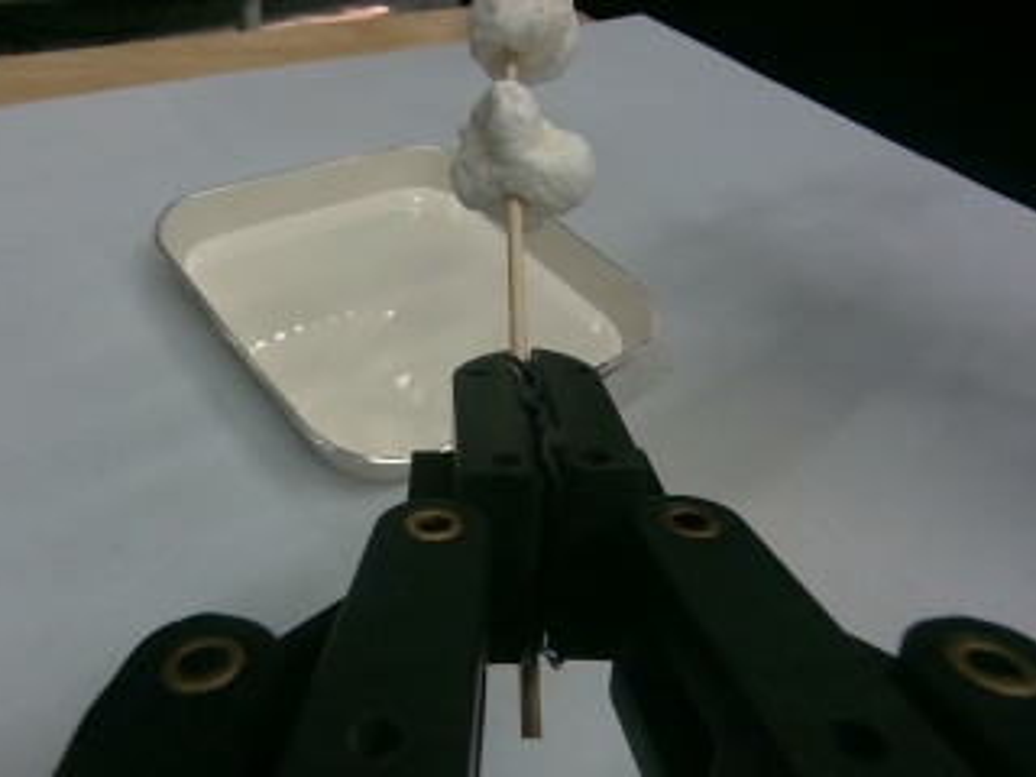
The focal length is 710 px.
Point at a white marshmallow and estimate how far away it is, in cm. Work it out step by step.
Position in the image: (522, 160)
Endpoints: (468, 123), (565, 209)
Size in the image = √((565 − 468)² + (209 − 123)²) = 130 px
Real size ≈ 1.9 cm
Distance = focal length × real size / size in the image = 710 × 1.9 / 130 = 10.4 cm
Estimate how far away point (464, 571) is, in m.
0.065
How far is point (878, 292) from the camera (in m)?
0.342
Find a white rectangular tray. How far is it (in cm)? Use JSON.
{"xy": [341, 267], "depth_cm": 28.1}
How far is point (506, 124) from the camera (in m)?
0.095
